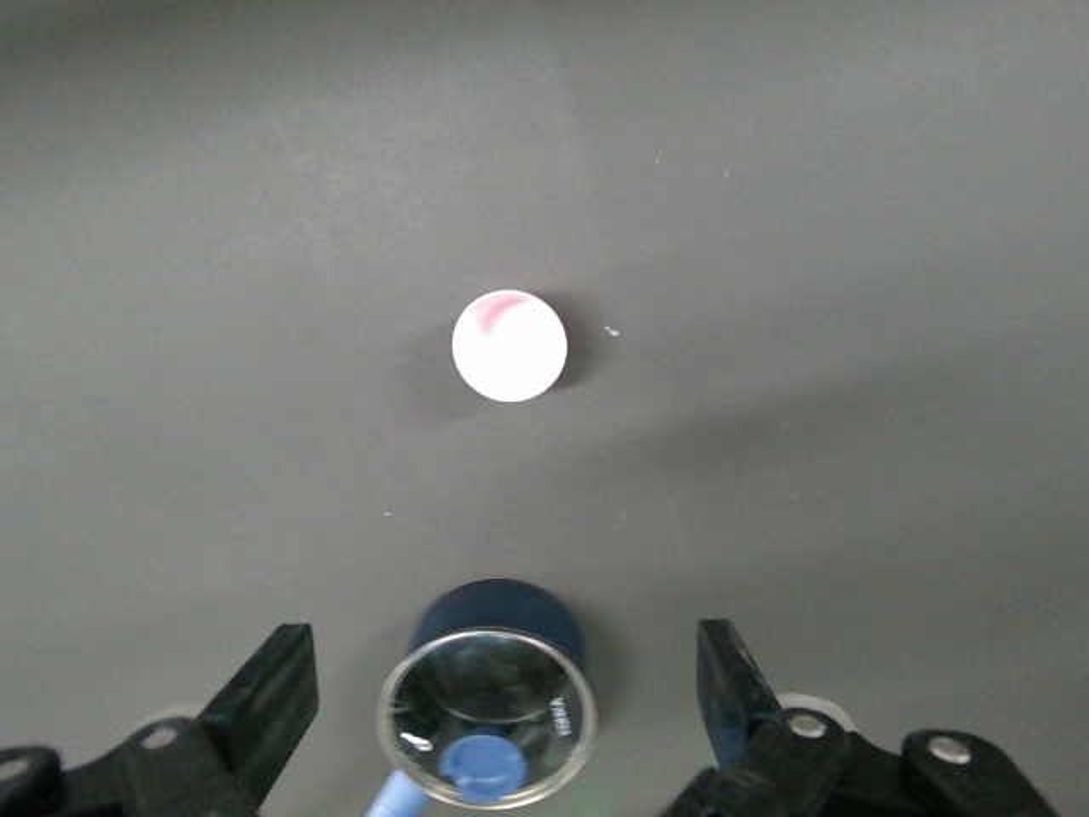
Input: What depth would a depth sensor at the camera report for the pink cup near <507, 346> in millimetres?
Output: approximately 449 millimetres
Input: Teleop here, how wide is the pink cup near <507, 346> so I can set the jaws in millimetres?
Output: approximately 78 millimetres
